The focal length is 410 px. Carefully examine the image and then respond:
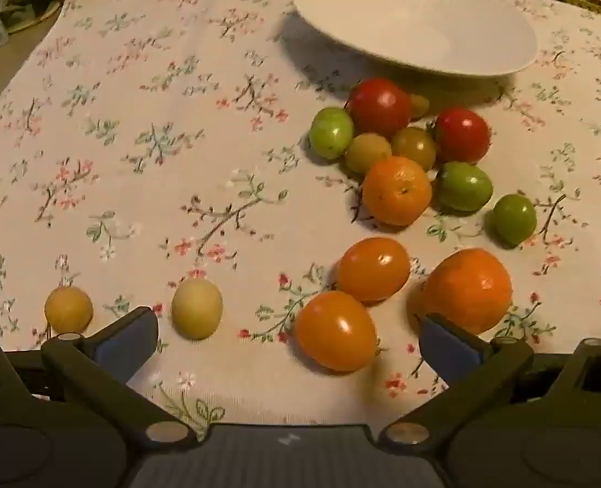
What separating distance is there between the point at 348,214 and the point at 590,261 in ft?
0.502

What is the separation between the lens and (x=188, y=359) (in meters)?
0.183

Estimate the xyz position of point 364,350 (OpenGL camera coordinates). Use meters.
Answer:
(0.027, -0.046, -0.169)

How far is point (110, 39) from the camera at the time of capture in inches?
13.10

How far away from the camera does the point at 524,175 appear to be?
0.234m

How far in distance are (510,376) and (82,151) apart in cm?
28.2

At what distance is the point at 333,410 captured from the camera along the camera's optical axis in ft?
0.559

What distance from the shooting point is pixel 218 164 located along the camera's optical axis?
246mm

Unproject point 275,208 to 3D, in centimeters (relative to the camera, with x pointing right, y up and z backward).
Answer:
(-1.4, 2.0, -22.9)

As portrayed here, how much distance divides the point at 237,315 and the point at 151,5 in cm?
35.9

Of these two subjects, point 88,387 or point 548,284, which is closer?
point 88,387

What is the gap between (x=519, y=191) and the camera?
228 mm

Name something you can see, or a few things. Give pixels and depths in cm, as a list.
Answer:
- orange fruit (336,330): 16.7 cm
- white plate (416,16): 32.8 cm
- mandarin (468,290): 16.5 cm
- pale yellow fruit (197,308): 17.8 cm

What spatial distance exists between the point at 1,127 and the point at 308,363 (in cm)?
31.8

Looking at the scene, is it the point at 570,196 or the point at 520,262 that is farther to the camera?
the point at 570,196

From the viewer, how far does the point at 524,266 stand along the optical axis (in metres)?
0.204

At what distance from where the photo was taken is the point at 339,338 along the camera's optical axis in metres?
0.166

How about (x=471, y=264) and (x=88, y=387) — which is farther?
(x=471, y=264)
